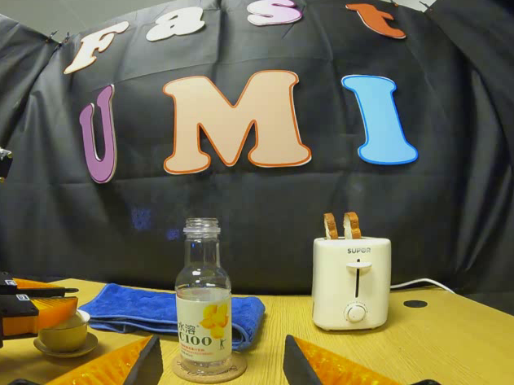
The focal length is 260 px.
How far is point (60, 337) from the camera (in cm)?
25.3
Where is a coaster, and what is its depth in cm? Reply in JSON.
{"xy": [234, 367], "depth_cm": 28.5}
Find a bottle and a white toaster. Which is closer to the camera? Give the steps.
Bottle: at (201, 284), depth ≈ 26.4 cm
White toaster: at (349, 260), depth ≈ 35.9 cm
Comparison: 26.4 < 35.9
Answer: bottle
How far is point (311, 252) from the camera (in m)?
0.601
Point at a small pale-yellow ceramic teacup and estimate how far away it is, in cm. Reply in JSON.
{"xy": [63, 337], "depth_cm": 25.5}
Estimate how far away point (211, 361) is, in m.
0.263
